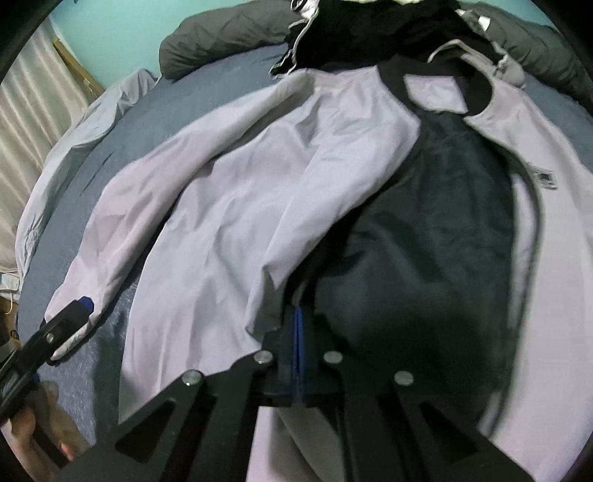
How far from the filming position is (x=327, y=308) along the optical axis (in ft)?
0.430

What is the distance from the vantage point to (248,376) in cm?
6.9

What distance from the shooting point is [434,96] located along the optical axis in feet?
0.650

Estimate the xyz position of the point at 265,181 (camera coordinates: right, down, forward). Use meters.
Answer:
(-0.023, -0.058, 0.175)

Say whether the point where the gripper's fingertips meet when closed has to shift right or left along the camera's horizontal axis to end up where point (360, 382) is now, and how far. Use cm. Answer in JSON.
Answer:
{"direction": "right", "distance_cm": 2.0}

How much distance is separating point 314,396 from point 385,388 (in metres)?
0.023

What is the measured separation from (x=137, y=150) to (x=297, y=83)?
0.365m

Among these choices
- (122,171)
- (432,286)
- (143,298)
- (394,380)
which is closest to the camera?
(394,380)

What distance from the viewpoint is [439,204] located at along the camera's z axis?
0.140 metres

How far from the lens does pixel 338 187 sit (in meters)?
0.141

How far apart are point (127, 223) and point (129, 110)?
961 millimetres

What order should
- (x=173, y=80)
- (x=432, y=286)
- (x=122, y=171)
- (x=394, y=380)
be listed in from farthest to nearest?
(x=173, y=80) → (x=122, y=171) → (x=432, y=286) → (x=394, y=380)

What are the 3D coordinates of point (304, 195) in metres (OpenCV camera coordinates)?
(0.006, -0.038, 0.145)

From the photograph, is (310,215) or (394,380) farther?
(310,215)

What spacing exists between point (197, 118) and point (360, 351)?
1.362 ft

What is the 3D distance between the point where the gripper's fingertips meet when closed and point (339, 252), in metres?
0.048

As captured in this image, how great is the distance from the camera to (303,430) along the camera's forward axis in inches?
3.70

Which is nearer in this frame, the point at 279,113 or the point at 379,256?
the point at 379,256

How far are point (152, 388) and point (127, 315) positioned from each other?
0.096 metres

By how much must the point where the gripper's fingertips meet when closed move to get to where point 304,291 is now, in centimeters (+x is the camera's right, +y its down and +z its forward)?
(0.4, -1.3, 0.8)

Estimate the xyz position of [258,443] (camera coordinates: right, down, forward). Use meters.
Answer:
(-0.022, 0.112, 0.099)

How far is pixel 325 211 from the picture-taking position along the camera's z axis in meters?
0.134

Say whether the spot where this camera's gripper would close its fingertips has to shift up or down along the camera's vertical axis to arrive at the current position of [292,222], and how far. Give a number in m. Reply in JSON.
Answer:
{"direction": "up", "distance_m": 0.055}

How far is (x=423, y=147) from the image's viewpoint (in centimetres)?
16.5

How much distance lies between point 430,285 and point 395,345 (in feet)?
0.136

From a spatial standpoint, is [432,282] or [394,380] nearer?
[394,380]

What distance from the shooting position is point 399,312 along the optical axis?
0.384 ft
